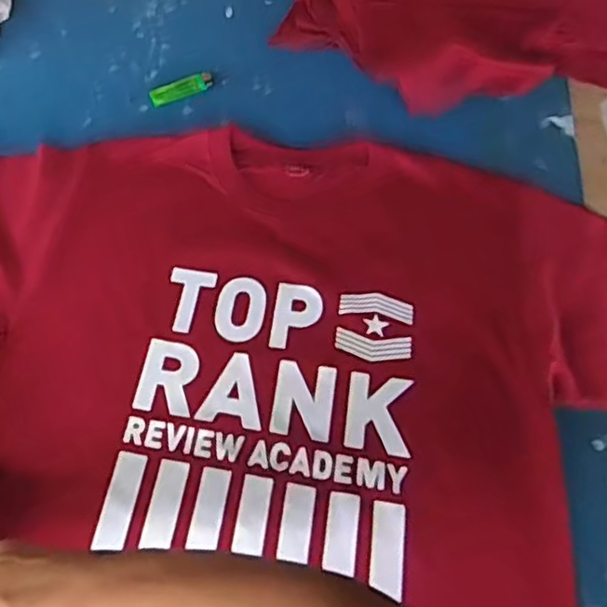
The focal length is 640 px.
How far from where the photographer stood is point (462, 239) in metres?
0.651

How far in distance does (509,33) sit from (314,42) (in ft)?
0.759

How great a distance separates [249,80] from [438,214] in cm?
28.5

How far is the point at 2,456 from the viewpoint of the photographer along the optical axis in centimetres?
53.0

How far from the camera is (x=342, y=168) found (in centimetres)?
68.4

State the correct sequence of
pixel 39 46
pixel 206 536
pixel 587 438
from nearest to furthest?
1. pixel 206 536
2. pixel 587 438
3. pixel 39 46

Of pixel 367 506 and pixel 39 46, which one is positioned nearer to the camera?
pixel 367 506

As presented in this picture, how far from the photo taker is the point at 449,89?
737 mm

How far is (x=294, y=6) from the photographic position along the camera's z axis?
0.789 meters

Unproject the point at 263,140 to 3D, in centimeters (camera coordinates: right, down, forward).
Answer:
(-4.8, -18.4, 69.6)

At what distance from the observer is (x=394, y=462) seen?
1.825ft

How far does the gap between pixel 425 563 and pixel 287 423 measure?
148 mm

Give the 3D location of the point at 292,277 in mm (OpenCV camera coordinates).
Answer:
(-15, -28, 632)

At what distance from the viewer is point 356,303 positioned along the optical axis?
62.3 cm

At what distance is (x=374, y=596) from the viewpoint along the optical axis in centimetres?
31.0

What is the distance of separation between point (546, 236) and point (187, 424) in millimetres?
390

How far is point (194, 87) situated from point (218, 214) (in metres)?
0.187

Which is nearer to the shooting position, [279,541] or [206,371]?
[279,541]

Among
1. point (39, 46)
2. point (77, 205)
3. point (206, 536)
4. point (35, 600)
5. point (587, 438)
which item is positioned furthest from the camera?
point (39, 46)

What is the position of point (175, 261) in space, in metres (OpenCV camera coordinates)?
(-0.132, -0.045, 0.632)

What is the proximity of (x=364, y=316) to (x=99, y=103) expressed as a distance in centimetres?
40.4

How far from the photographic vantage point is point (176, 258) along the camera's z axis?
633 millimetres
